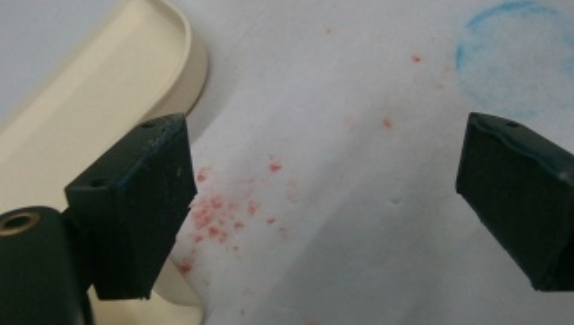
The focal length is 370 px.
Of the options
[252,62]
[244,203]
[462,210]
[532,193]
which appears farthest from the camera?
[252,62]

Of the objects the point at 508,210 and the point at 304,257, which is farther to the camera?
the point at 304,257

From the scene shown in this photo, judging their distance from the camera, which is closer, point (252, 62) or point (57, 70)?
point (252, 62)

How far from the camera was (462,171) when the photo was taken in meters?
0.09

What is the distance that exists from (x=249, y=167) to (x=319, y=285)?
54mm

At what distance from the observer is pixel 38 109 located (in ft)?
0.69

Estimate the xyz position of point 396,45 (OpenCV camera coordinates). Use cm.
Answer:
(4.4, -4.7, 14.6)

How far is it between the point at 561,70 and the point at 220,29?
14.7 centimetres

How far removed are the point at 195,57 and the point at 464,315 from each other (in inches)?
5.57

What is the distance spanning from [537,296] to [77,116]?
21.4 centimetres

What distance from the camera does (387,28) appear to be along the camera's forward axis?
5.93 inches

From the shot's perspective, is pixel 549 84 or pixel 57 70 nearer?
pixel 549 84

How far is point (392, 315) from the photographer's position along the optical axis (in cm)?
11.2

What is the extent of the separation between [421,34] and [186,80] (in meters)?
0.10

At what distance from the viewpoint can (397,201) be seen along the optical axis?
124mm

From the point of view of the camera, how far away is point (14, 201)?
19.0 cm

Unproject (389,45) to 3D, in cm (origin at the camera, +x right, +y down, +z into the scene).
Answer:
(4.2, -4.8, 14.7)

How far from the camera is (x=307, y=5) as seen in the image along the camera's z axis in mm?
171

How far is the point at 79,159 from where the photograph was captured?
18.6 cm

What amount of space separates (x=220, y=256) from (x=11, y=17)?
250mm

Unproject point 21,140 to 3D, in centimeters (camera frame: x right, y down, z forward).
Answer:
(-14.4, -1.2, 20.7)

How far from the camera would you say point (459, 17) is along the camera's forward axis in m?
0.14

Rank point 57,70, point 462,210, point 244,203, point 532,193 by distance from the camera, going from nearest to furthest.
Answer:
1. point 532,193
2. point 462,210
3. point 244,203
4. point 57,70
